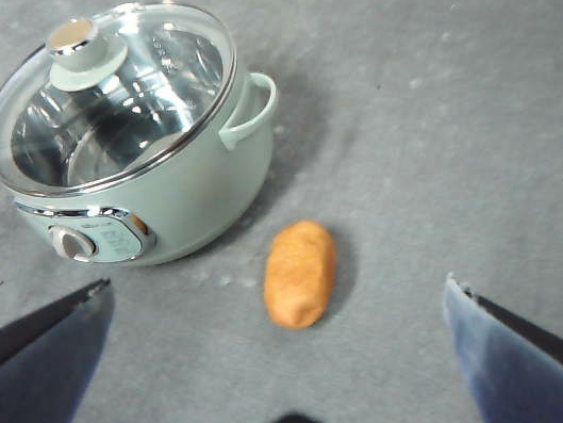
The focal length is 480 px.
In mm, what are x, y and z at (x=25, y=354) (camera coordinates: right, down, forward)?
(-47, 26, 90)

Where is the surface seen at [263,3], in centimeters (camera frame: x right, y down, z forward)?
(-2.6, -30.0, 68.7)

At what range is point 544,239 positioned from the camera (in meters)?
0.393

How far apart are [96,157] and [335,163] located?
249 mm

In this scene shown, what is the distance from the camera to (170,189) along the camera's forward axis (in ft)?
1.252

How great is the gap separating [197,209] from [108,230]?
0.238 feet

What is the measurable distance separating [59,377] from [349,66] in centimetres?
52.7

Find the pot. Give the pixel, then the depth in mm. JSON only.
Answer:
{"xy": [169, 195], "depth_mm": 385}

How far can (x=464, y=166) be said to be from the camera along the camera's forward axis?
0.451 metres

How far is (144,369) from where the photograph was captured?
16.52 inches

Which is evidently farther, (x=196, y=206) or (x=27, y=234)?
(x=27, y=234)

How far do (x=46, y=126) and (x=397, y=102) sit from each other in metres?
0.358

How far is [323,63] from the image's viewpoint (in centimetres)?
58.5

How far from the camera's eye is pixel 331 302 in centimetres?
41.1

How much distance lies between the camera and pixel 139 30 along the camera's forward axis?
0.472 m

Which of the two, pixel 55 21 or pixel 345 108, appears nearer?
pixel 345 108

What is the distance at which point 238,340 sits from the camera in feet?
1.354

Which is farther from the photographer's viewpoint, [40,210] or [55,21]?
[55,21]
